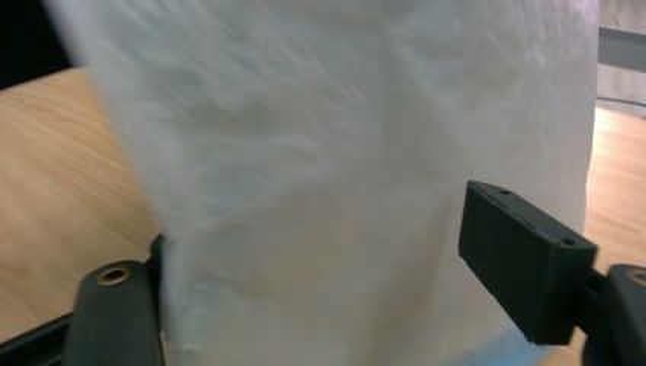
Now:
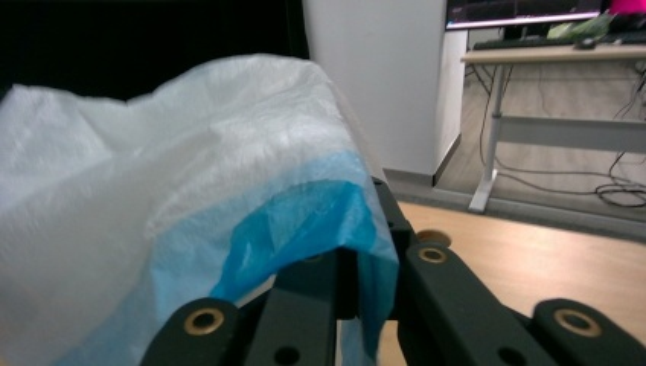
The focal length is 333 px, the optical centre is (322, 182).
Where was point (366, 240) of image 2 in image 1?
moved
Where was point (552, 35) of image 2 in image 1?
out of view
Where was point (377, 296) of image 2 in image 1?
on the gripper
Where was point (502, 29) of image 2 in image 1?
out of view
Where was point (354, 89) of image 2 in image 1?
out of view
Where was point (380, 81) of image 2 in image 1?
out of view
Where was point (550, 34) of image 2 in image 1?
out of view
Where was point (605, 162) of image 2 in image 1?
out of view
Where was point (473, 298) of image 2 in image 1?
on the gripper
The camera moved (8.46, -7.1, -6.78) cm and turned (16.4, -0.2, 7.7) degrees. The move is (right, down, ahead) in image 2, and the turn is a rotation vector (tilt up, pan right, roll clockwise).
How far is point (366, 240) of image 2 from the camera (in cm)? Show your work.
In image 1: it moved, so can't triangulate
Depth by eye ≈ 7.2 cm
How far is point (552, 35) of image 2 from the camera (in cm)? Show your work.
In image 1: out of view, so can't triangulate
Depth by eye ≈ 142.5 cm
